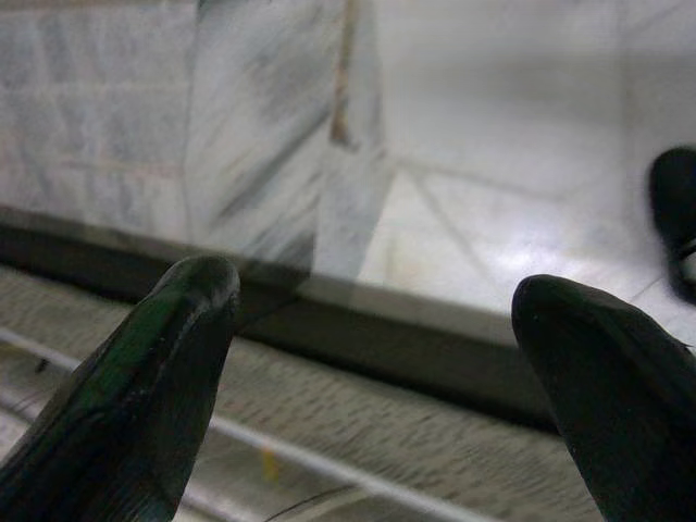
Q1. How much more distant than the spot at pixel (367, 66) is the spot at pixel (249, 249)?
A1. 14.8 centimeters

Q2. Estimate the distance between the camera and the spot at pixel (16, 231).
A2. 106.0 centimeters

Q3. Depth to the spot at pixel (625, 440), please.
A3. 6.6 centimeters

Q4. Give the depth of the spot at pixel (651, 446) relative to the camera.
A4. 6.1 centimeters

